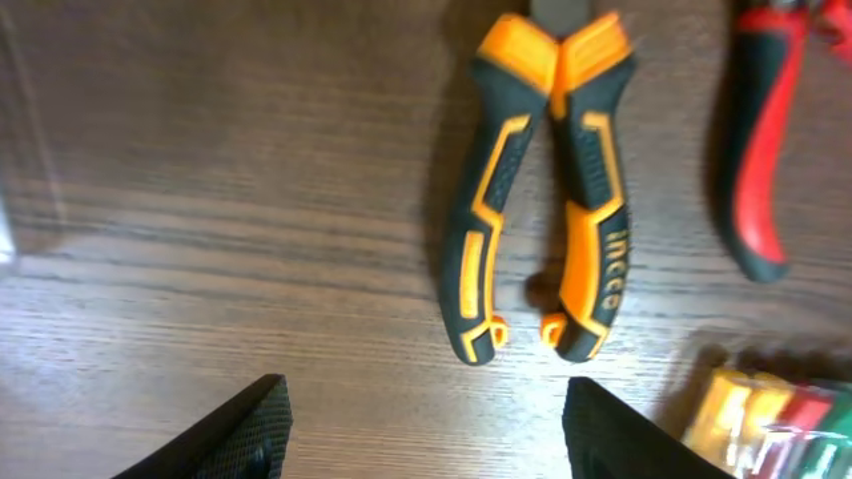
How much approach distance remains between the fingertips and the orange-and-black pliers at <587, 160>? ~45 millimetres
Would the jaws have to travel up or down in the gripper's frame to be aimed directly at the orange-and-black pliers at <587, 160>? Up
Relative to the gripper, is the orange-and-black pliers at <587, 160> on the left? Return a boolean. False
